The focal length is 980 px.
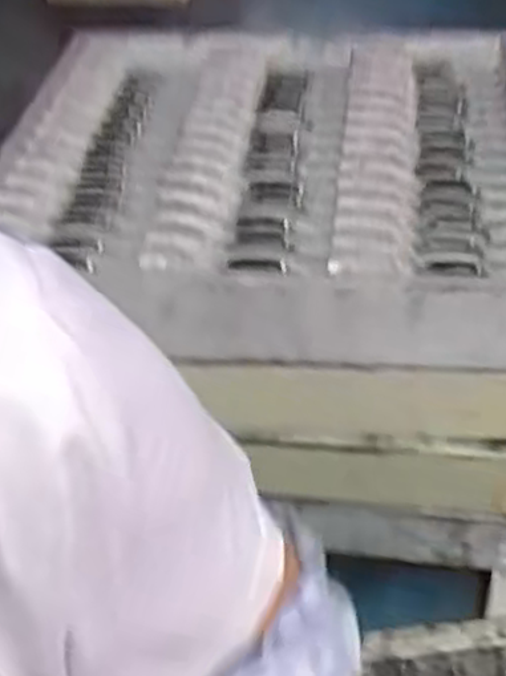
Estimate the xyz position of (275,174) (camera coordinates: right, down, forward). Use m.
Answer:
(0.025, -0.167, 1.035)

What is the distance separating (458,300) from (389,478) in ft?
0.73

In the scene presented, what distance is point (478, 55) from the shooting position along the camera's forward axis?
1.21m

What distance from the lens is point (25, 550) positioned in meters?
0.23

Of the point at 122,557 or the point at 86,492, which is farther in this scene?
the point at 122,557

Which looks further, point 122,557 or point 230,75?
point 230,75

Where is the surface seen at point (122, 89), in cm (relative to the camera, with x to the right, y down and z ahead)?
(-15.1, -29.1, 121.4)

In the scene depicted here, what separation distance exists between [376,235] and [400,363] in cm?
12.0

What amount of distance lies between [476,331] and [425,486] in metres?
0.19

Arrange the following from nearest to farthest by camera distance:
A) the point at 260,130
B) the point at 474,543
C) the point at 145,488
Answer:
the point at 145,488
the point at 474,543
the point at 260,130

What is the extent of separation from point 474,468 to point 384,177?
0.983ft

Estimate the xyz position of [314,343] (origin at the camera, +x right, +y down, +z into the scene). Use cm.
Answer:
(5.4, 0.5, 85.9)

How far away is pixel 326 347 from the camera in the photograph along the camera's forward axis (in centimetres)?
86.1

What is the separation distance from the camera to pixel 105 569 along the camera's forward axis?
0.26m

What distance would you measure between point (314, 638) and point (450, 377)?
1.606ft

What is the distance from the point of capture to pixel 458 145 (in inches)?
40.99

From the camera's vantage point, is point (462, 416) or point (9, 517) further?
point (462, 416)

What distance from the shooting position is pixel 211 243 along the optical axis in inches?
35.90

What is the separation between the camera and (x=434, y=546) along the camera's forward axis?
99.8cm

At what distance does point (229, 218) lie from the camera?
3.144 ft

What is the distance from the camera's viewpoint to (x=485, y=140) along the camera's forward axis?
3.534 ft

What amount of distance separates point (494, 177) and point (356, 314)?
0.29m

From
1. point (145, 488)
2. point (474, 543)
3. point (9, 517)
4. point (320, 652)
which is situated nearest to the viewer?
point (9, 517)
